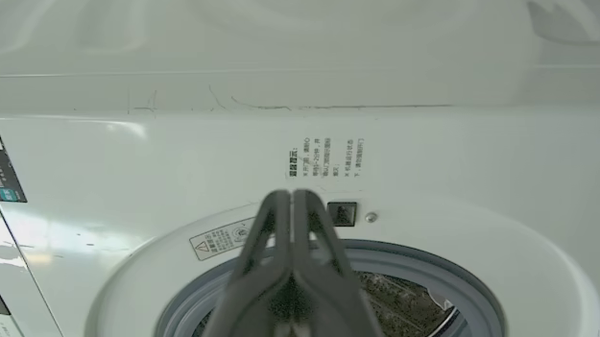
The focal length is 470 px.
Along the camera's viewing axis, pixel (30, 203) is thirty-two centimetres out.
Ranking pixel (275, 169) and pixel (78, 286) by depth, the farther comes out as pixel (78, 286).
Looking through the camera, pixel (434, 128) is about twenty-nine centimetres away.
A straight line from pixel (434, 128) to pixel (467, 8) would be twenty-one centimetres long.
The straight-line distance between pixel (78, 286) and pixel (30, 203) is nine centimetres.
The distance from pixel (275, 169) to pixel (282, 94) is five centimetres.
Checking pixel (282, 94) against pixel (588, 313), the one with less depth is pixel (282, 94).
